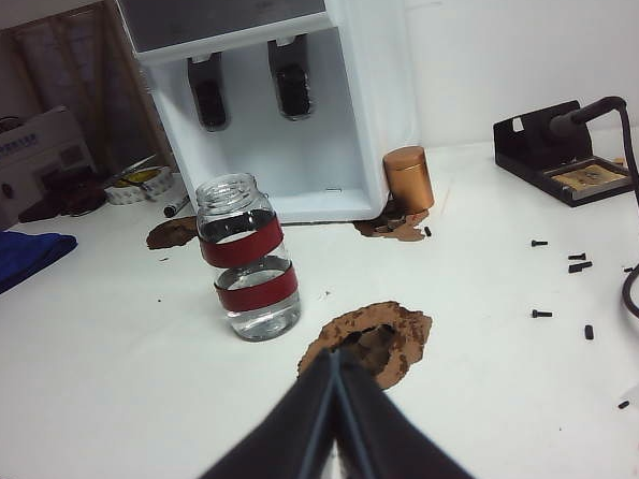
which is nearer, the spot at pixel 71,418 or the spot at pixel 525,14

the spot at pixel 71,418

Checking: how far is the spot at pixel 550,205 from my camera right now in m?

0.495 m

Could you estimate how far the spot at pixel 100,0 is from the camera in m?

1.818 m

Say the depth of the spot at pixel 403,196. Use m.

0.547 m

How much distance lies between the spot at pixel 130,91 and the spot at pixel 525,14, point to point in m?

1.617 m

